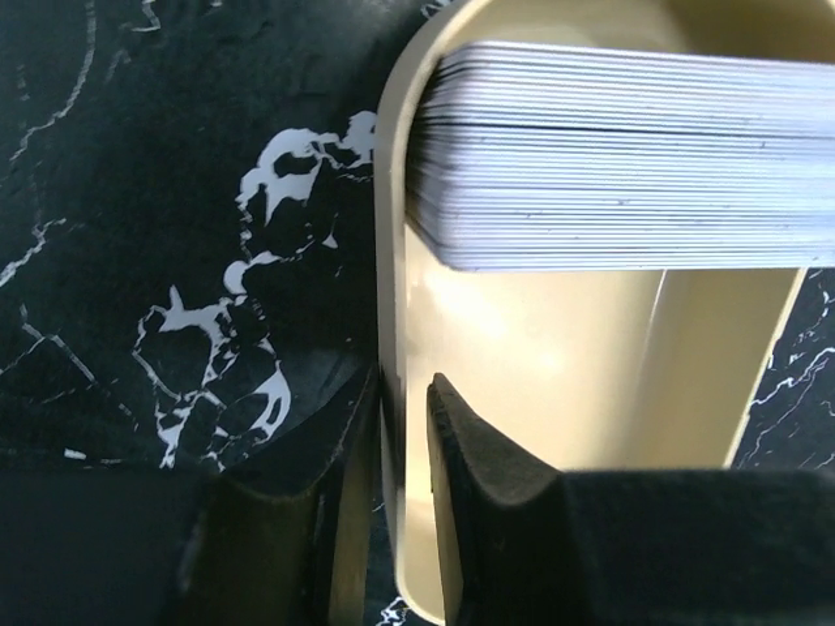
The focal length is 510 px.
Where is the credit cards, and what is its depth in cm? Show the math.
Position in the image: (626, 157)
Opposite edges: (621, 51), (621, 269)
Size in the image = 269 - 51 = 218 px
True size ≈ 4.1 cm
Distance = focal length * true size / size in the image = 510 * 4.1 / 218 = 9.6 cm
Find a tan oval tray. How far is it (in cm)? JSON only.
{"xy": [522, 378], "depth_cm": 17.3}
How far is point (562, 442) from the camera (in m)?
0.19
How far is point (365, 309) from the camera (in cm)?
15.7
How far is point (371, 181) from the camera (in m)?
0.14
